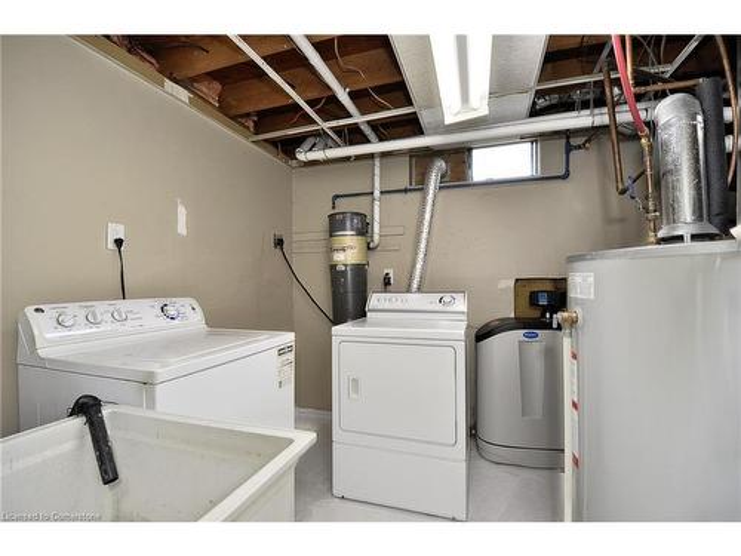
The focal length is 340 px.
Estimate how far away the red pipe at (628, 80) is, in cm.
114.1
